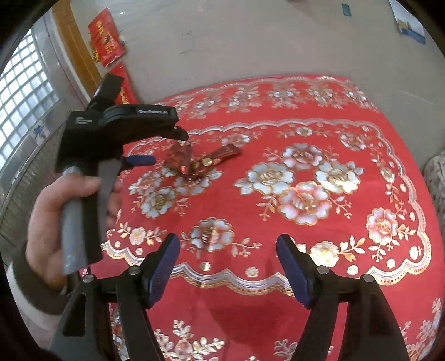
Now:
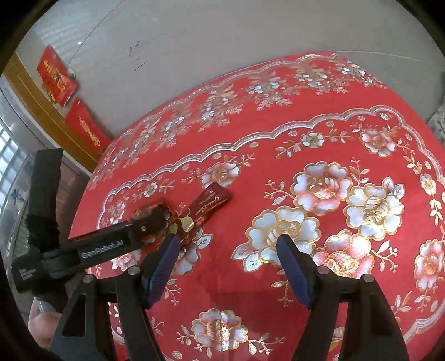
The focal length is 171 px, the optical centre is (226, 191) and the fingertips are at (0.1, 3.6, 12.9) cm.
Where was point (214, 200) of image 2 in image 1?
[228, 152]
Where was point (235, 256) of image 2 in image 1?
[235, 184]
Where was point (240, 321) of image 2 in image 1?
[230, 227]
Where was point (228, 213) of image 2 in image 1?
[236, 161]
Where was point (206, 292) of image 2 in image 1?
[209, 207]
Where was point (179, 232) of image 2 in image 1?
[199, 166]
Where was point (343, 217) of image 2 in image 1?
[312, 175]
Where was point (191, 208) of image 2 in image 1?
[212, 154]
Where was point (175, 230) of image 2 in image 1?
[197, 165]
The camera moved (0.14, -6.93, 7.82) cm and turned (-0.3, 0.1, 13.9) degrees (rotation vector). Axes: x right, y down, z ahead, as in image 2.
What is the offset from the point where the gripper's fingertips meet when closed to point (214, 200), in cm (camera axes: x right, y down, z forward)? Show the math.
In image 1: (228, 152)
Lens distortion: small
With the camera's turn undone = (228, 152) rotated by (0.3, -0.1, -13.9) degrees = (218, 152)
Disparity in y = 152 - 200 = -48 px
Pixels from centre = 152 - 191 = -39 px
Depth = (focal length · move down - pixels from centre · move ahead) / disparity = (171 · (-6.93) - (-39) · 7.82) / (-48) = (-1185.03 - (-304.98)) / (-48) = -880.05 / (-48) = 18.3 cm
Right of the camera = (x - centre x) · depth / focal length = (214 - 226) · 18.3 / 171 = -1.3 cm
Down from the camera = (y - centre y) · depth / focal length = (200 - 191) · 18.3 / 171 = 1.0 cm
From the fingertips = (right, down, depth) - fingertips = (-1.3, 1.0, 18.3) - (0.1, 3.6, 12.9) = (-1.4, -2.6, 5.4) cm
Between the fingers? no
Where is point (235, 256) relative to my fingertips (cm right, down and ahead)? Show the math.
In image 1: (235, 184)
Lens distortion: small
With the camera's turn undone = (235, 184) rotated by (0.3, -0.1, -13.9) degrees = (233, 181)
Disparity in y = 181 - 256 = -75 px
Pixels from centre = 181 - 191 = -10 px
Depth = (focal length · move down - pixels from centre · move ahead) / disparity = (171 · (-6.93) - (-10) · 7.82) / (-75) = (-1185.03 - (-78.2)) / (-75) = -1106.83 / (-75) = 14.8 cm
Right of the camera ≈ 0.7 cm
Down from the camera ≈ 6.0 cm
From the fingertips = (right, down, depth) - fingertips = (0.7, 6.0, 14.8) - (0.1, 3.6, 12.9) = (0.6, 2.4, 1.9) cm
Between the fingers? no
